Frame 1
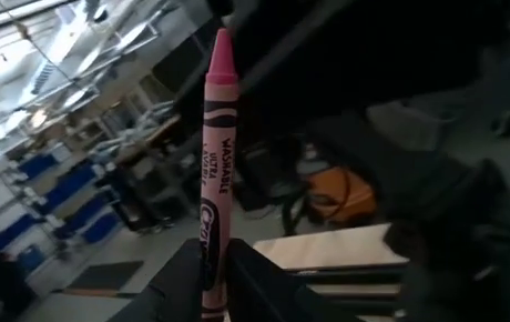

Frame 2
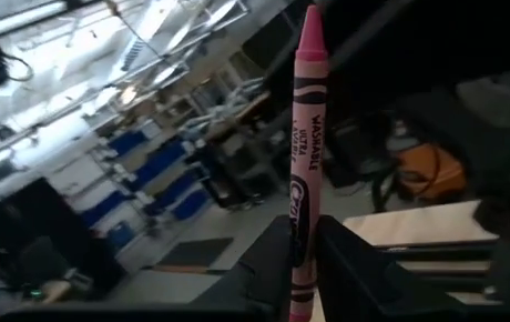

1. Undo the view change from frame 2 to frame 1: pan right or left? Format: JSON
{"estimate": "left"}
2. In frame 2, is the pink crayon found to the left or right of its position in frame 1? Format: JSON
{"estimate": "right"}
